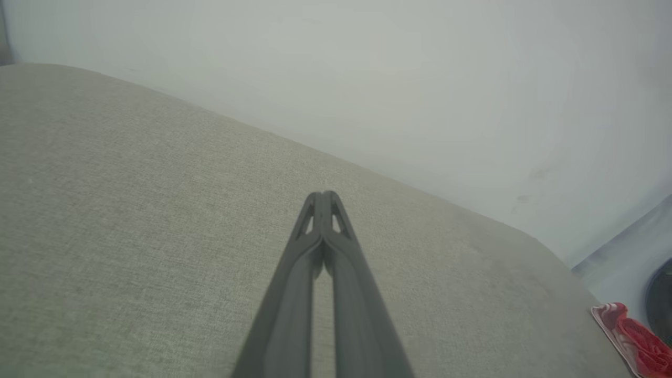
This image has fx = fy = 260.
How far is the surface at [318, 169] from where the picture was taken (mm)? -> 397
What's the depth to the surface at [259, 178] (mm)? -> 311
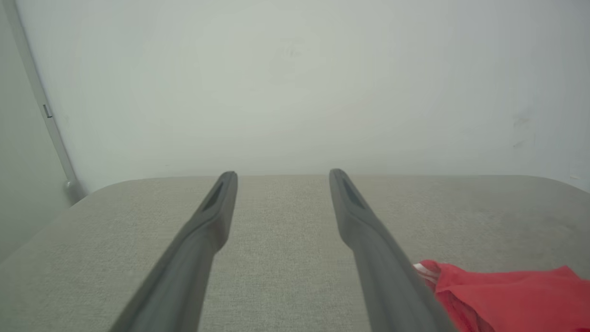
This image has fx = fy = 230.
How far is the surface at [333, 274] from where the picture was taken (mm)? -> 273
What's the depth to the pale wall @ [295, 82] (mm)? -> 617
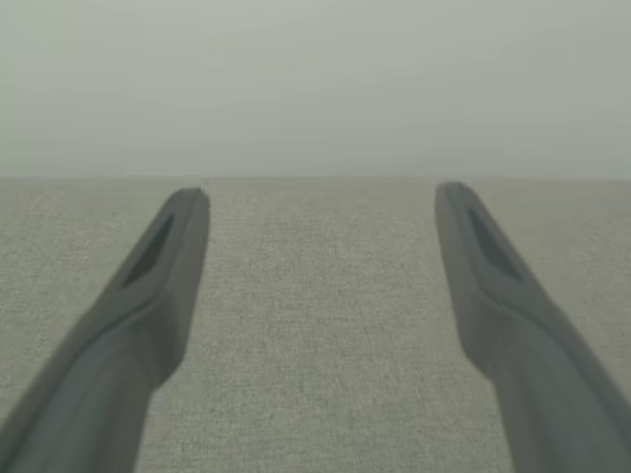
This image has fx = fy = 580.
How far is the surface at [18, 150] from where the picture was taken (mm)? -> 664
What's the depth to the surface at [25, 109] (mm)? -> 636
